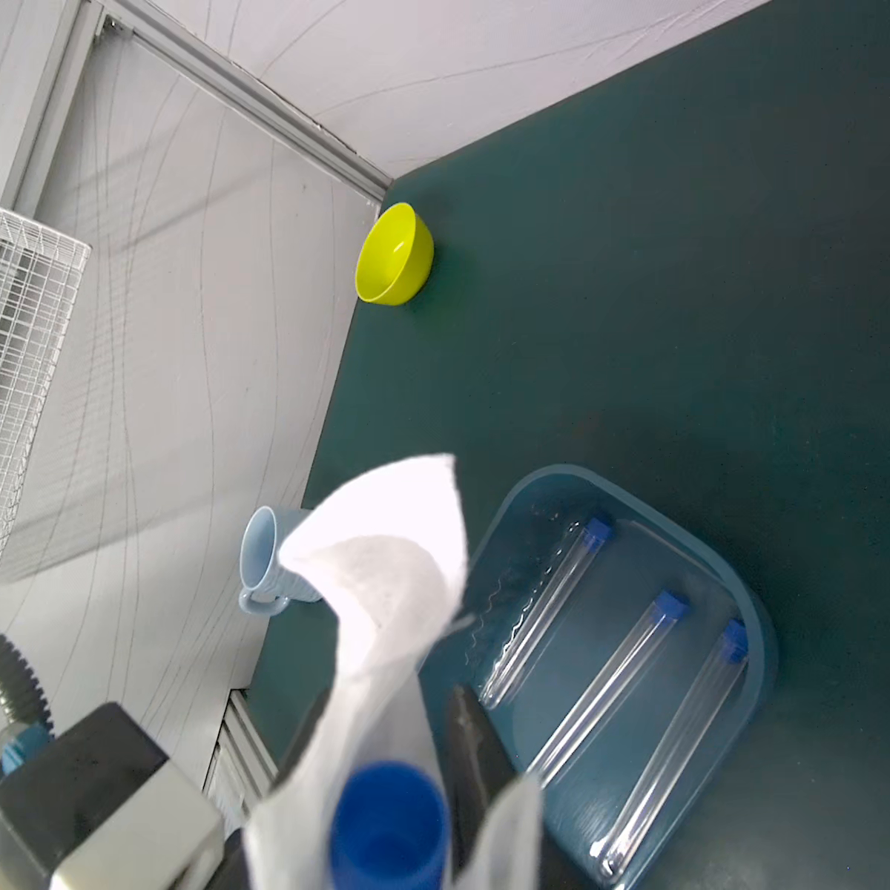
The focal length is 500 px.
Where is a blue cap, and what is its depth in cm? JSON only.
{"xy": [382, 832], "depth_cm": 6.4}
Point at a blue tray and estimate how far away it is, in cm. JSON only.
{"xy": [654, 558], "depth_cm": 31.3}
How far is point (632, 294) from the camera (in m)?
0.379
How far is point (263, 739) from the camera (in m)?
0.611
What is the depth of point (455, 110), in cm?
56.4
